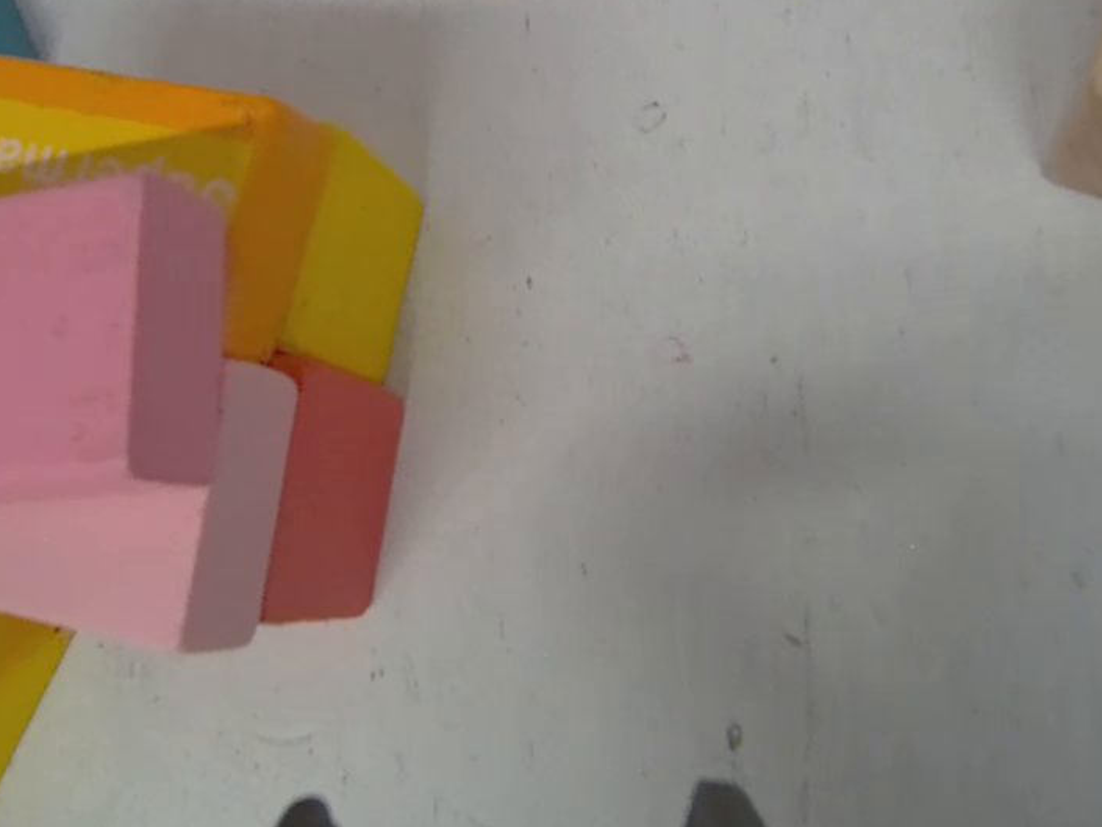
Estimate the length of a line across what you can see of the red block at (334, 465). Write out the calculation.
True size: about 3.1 cm
Endpoints: (328, 620), (338, 370)
Size in pixels = sqrt((338 - 328)^2 + (620 - 370)^2) = 250 px
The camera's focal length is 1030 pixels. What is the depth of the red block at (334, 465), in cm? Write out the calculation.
Depth = focal length * true size / size in pixels = 1030 * 3.1 / 250 = 12.8 cm
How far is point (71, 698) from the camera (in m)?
0.159
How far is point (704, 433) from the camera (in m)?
0.137
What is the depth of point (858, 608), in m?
0.127
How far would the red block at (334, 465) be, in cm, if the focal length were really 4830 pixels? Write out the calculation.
Depth = focal length * true size / size in pixels = 4830 * 3.1 / 250 = 59.9 cm
